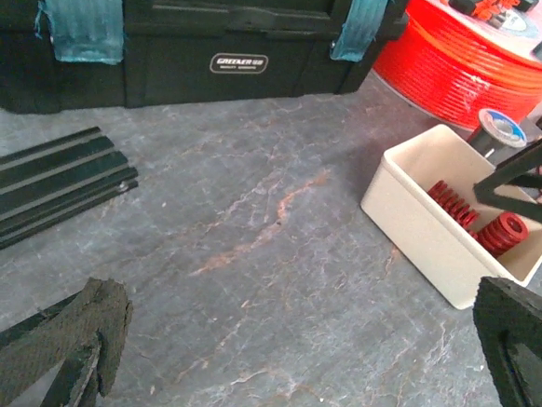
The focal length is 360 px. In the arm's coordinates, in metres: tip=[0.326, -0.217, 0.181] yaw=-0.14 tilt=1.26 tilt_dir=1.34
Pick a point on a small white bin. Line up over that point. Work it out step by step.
Small white bin: at (433, 241)
Where the gripper would land: below the picture
Gap right in the picture ~ 0.144 m
Gap up in the picture ~ 0.142 m
Picture right, in the arm's axes = (cos(yaw), sin(yaw)) = (cos(-0.14), sin(-0.14)) = (0.990, -0.140)
Picture up, in the arm's axes = (-sin(yaw), cos(yaw)) = (0.140, 0.990)
Move = gap right * picture right + gap up * picture up = 0.144 * (0.990, -0.140) + 0.142 * (0.140, 0.990) = (0.162, 0.120) m
New position = tip + move = (0.326, -0.217) + (0.162, 0.120) = (0.488, -0.097) m
Length of the move = sqrt(0.162**2 + 0.120**2) = 0.202 m
Lined up already (within 0.02 m)? 0.202 >= 0.02, so no
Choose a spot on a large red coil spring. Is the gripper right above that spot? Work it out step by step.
Large red coil spring: at (506, 232)
Where the gripper would land: below the picture
Gap right in the picture ~ 0.214 m
Gap up in the picture ~ 0.159 m
Picture right, in the arm's axes = (cos(yaw), sin(yaw)) = (cos(-0.14), sin(-0.14)) = (0.990, -0.140)
Picture up, in the arm's axes = (-sin(yaw), cos(yaw)) = (0.140, 0.990)
Move = gap right * picture right + gap up * picture up = 0.214 * (0.990, -0.140) + 0.159 * (0.140, 0.990) = (0.234, 0.127) m
New position = tip + move = (0.326, -0.217) + (0.234, 0.127) = (0.560, -0.090) m
Length of the move = sqrt(0.234**2 + 0.127**2) = 0.266 m
Lined up (within 0.02 m)? 0.266 >= 0.02, so no
